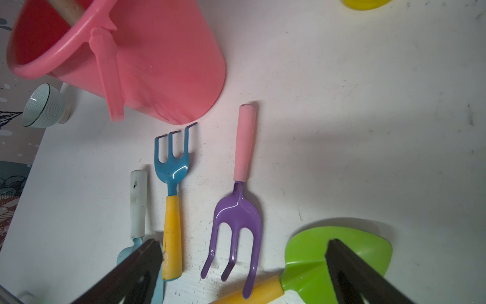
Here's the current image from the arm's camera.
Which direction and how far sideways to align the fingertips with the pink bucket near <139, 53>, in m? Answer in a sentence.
Centering the tool tip on the pink bucket near <139, 53> calls for a sideways translation of 0.101 meters left.
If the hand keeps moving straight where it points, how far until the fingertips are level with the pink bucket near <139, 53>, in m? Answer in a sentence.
The approach-axis offset between the TCP and the pink bucket near <139, 53> is 0.119 meters.
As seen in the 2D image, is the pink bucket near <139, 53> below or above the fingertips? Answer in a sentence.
In the 2D image, the pink bucket near <139, 53> is above the fingertips.
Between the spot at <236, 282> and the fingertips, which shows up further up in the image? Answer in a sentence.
The fingertips are further up in the image.
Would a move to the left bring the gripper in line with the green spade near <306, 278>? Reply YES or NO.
NO
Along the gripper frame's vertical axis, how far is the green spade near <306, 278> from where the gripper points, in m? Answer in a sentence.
The TCP, moving up or down in the end effector's frame to center on the green spade near <306, 278>, needs to go 0.107 meters down.
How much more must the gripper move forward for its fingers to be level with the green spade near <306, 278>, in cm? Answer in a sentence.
For the fingertips to be even with the green spade near <306, 278>, the arm must advance 4.4 centimeters.
